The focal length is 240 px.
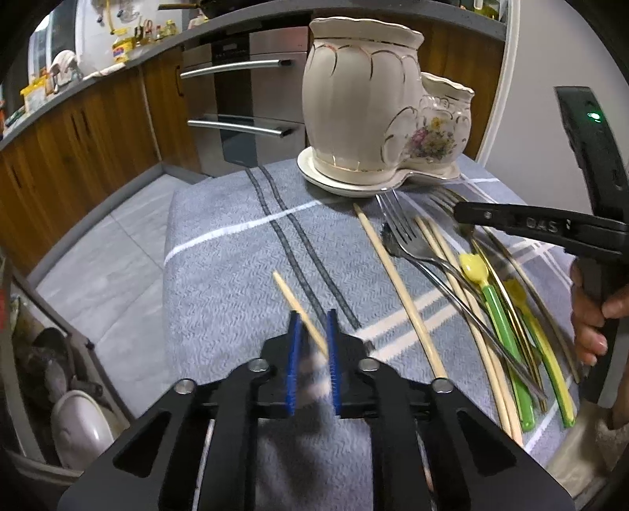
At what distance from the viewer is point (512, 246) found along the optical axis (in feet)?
0.598

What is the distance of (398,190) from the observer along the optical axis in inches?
8.92

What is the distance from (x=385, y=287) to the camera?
14.9cm

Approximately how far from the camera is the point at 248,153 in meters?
0.775

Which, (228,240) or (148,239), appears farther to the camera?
(148,239)

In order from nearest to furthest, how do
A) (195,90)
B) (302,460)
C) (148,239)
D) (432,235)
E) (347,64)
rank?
(302,460), (347,64), (432,235), (195,90), (148,239)

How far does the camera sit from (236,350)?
4.63 inches

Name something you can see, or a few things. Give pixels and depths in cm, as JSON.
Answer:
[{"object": "chopstick", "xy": [290, 298], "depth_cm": 14.1}]

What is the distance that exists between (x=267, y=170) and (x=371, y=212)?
0.115 metres

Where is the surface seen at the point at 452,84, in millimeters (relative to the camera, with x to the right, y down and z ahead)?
(116, -148, 139)

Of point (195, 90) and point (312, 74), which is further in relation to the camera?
point (195, 90)

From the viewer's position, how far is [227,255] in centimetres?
16.1

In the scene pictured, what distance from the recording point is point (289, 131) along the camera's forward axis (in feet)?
2.023

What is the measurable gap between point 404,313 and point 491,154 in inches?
14.22

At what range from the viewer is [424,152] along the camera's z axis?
0.188 meters

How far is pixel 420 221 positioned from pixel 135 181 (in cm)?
150.8

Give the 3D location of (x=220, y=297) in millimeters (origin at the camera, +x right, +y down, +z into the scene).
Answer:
(-57, 23, 138)

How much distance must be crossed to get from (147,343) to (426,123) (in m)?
0.833
